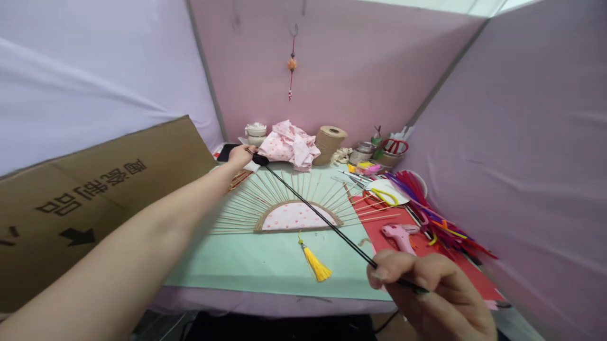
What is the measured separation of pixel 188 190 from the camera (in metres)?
0.279

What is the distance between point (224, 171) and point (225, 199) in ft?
0.485

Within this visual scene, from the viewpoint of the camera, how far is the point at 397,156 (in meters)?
0.590

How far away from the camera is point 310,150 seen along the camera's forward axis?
22.19 inches

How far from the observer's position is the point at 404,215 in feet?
1.483

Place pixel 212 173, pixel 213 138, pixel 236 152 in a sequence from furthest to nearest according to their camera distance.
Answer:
pixel 213 138 > pixel 236 152 > pixel 212 173

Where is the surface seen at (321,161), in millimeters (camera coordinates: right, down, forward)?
(108, -49, 640)

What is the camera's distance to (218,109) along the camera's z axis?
59.8 cm

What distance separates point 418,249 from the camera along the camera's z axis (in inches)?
14.04

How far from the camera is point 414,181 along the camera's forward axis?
0.512 meters

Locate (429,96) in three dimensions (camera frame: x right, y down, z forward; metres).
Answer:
(0.464, -0.340, 0.519)

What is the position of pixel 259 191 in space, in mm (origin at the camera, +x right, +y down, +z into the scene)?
(-115, 90, 473)

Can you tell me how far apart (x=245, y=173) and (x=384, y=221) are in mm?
489

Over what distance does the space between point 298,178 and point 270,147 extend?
0.593 ft

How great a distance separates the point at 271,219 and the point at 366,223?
0.262 meters

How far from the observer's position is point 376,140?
555 millimetres

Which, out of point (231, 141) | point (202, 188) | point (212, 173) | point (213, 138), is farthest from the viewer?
point (231, 141)

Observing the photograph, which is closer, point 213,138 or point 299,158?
point 299,158

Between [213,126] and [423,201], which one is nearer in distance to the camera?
[423,201]

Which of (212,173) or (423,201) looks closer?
(212,173)

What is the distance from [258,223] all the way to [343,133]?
1.578 ft

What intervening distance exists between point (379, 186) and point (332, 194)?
189mm

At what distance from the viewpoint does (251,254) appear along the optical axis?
12.14 inches
